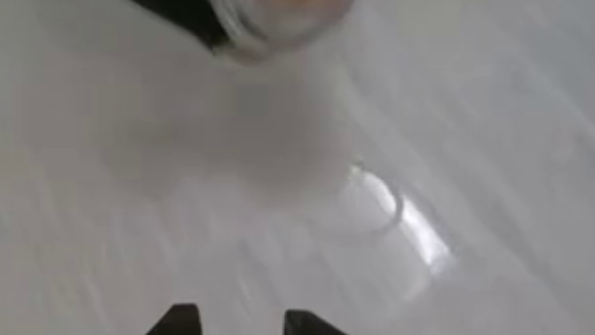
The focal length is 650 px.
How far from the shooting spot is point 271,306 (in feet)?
0.877

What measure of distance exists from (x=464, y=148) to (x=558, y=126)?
0.121 ft

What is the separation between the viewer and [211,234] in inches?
10.95

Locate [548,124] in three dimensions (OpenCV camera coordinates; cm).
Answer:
(9.9, -1.6, 28.3)

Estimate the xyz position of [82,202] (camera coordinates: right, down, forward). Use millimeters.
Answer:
(-100, 16, 287)

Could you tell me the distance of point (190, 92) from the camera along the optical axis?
11.77 inches

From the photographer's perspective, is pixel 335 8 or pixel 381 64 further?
pixel 381 64

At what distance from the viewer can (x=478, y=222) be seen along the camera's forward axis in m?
0.273

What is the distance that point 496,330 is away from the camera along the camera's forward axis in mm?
260

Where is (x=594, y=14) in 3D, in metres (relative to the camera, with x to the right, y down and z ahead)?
(0.120, -0.062, 0.296)

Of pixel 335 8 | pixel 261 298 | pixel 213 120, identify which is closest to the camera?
pixel 335 8

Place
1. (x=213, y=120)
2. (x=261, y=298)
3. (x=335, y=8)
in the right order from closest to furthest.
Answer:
(x=335, y=8)
(x=261, y=298)
(x=213, y=120)

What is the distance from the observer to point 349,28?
302 mm

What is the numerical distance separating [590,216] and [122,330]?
0.639ft

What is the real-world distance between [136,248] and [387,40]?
5.68 inches

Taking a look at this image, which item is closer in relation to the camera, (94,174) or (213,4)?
(213,4)

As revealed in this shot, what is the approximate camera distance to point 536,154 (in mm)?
280

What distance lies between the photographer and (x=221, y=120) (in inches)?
11.56

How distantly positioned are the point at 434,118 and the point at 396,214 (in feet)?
0.146

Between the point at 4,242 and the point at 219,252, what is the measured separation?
0.104 metres

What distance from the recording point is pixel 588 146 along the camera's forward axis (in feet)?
0.916
